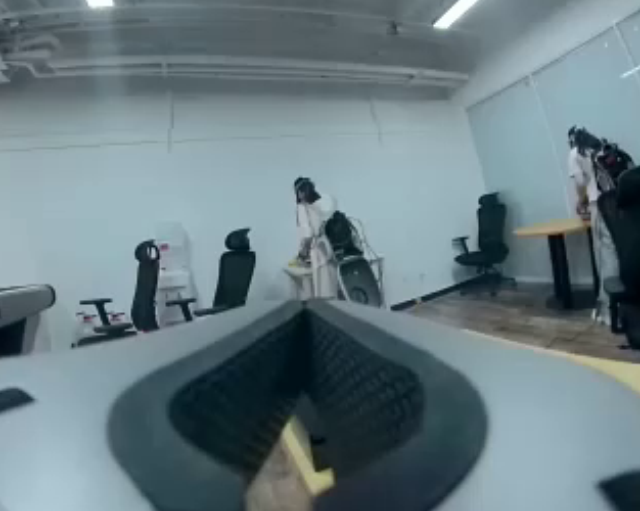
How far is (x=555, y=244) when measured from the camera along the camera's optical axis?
8.808ft

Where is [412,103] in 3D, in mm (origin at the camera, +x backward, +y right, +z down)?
(-3637, 1252, -1935)

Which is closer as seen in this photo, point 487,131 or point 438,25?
point 438,25

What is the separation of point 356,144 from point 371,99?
0.673 m

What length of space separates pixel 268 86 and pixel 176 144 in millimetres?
1209

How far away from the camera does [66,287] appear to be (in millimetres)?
2492

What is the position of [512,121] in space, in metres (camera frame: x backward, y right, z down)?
(-3.065, 2.294, -1.415)

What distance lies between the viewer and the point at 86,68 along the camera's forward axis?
2017mm

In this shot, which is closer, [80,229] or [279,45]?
[80,229]

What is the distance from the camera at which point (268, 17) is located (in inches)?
95.79

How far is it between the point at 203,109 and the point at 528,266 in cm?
410.9

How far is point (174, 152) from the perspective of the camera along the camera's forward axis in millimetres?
2754

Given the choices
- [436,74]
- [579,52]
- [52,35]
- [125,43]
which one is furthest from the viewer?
[436,74]

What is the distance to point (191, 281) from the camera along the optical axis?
283.0 centimetres

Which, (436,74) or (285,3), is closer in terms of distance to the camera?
(285,3)

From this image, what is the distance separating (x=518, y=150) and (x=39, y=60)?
5.103 m

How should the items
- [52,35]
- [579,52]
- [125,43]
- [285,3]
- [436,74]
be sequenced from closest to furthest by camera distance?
1. [52,35]
2. [579,52]
3. [125,43]
4. [285,3]
5. [436,74]

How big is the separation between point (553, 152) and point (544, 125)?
0.300 metres

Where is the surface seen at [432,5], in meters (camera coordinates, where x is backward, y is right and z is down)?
(-2.740, 1.417, -2.852)

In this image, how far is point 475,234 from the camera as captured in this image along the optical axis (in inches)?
154.68

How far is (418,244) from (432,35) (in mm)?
2690

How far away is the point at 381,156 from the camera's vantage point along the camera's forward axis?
3.489m

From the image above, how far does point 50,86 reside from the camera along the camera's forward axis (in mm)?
2247
